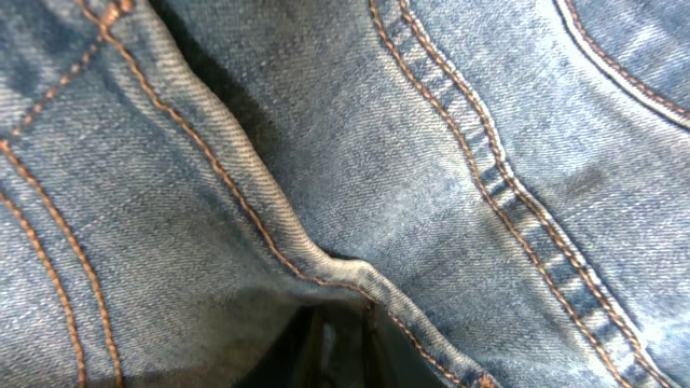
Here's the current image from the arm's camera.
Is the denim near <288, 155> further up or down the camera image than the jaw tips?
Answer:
up
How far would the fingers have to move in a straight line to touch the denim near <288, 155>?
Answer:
2 inches
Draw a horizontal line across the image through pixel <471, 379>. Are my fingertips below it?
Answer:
no
